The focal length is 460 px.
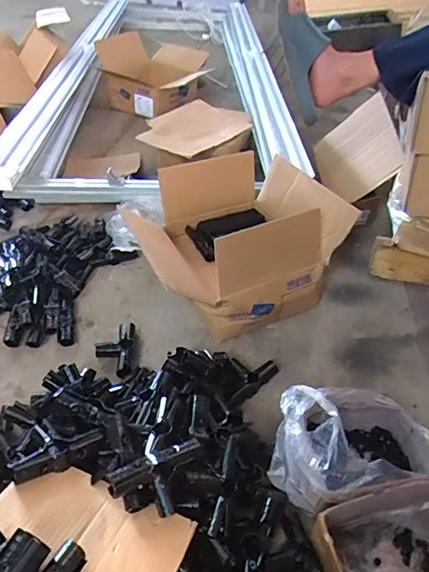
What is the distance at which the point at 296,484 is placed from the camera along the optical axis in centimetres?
70.8

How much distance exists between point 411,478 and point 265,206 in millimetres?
749

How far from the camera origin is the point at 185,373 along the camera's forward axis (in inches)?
34.59

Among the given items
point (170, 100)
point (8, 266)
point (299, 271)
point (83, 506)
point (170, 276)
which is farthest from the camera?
point (170, 100)

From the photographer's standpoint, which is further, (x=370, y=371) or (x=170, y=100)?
(x=170, y=100)

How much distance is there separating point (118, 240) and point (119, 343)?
347 mm

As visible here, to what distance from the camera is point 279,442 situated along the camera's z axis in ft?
2.558

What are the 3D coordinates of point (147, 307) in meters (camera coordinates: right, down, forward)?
(-0.167, 0.053, 1.131)

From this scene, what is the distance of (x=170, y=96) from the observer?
207.0 centimetres

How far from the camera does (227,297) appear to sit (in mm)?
963

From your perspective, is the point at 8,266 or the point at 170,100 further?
the point at 170,100

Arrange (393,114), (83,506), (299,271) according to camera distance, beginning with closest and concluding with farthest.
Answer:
(83,506), (299,271), (393,114)

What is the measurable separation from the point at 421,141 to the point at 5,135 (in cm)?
118.0

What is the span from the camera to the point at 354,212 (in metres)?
1.019

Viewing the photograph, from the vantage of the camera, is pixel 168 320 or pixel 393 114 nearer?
pixel 168 320

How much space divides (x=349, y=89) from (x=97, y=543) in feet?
3.255

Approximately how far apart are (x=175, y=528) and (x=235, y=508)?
0.150 meters

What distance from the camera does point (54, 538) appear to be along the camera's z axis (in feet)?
1.896

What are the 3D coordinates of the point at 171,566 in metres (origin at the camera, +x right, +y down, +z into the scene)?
(-0.053, 0.346, 0.564)

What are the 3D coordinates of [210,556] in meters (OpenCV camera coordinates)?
(-0.005, 0.377, 0.636)

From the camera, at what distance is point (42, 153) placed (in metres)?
1.453

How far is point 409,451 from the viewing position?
2.583 ft

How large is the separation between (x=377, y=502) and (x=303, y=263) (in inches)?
20.19
